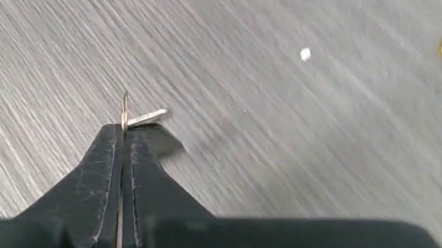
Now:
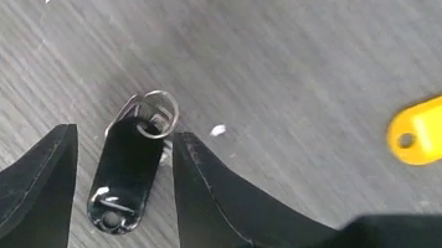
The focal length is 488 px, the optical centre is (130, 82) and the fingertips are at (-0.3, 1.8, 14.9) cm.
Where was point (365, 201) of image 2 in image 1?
[429, 102]
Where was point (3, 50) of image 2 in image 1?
[153, 8]
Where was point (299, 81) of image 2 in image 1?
[365, 17]
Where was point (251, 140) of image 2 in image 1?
[331, 58]
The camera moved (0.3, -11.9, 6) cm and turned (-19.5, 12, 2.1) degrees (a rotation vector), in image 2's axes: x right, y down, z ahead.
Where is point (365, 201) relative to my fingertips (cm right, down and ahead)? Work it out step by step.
Match in image 1: (429, 102)
Lens distortion: small
Without the rotation = (429, 102) rotated by (19.5, -12, -2.1) degrees = (310, -72)
Shift in y = -72 - 201 = -273 px
Pixels from centre = -72 - 82 = -154 px
Depth = (focal length · move down - pixels from centre · move ahead) / shift = (488 · (-11.9) - (-154) · 6) / (-273) = (-5807.2 - (-924)) / (-273) = -4883.2 / (-273) = 17.9 cm
Right of the camera = (x - centre x) · depth / focal length = (365 - 130) · 17.9 / 488 = 8.6 cm
Down from the camera = (y - centre y) · depth / focal length = (201 - 82) · 17.9 / 488 = 4.4 cm
Offset = (right, down, depth) - fingertips = (8.6, 4.4, 17.9) - (-0.3, 1.8, 14.9) = (8.9, 2.6, 3.0) cm
Would the fingertips close on that exact spot? no
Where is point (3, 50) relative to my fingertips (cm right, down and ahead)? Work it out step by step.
Match in image 1: (153, 8)
Lens distortion: small
Without the rotation = (153, 8) rotated by (19.5, -12, -2.1) degrees = (39, -181)
Shift in y = -181 - 50 = -231 px
Pixels from centre = -181 - 82 = -263 px
Depth = (focal length · move down - pixels from centre · move ahead) / shift = (488 · (-11.9) - (-263) · 6) / (-231) = (-5807.2 - (-1578)) / (-231) = -4229.2 / (-231) = 18.3 cm
Right of the camera = (x - centre x) · depth / focal length = (3 - 130) · 18.3 / 488 = -4.8 cm
Down from the camera = (y - centre y) · depth / focal length = (50 - 82) · 18.3 / 488 = -1.2 cm
Offset = (right, down, depth) - fingertips = (-4.8, -1.2, 18.3) - (-0.3, 1.8, 14.9) = (-4.5, -3.0, 3.4) cm
Would the fingertips close on that exact spot? no
